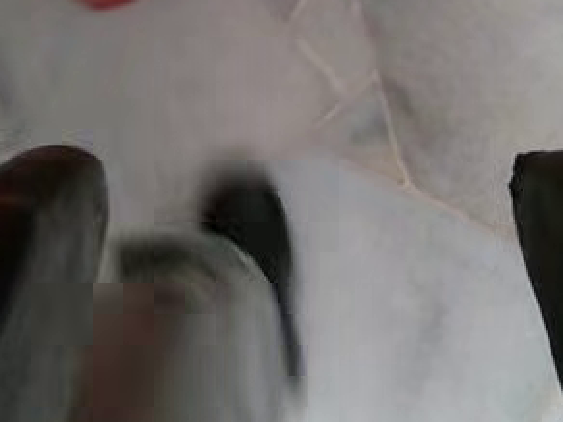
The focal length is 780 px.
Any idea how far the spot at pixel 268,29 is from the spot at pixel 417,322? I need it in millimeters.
263 millimeters

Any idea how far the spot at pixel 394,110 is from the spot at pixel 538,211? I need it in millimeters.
517 millimeters

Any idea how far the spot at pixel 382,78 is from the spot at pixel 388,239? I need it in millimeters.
128 millimeters

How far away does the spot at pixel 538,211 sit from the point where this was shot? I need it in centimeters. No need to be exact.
10 centimeters

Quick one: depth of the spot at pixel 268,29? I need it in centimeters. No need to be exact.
62 centimeters

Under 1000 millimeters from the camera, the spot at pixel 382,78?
yes

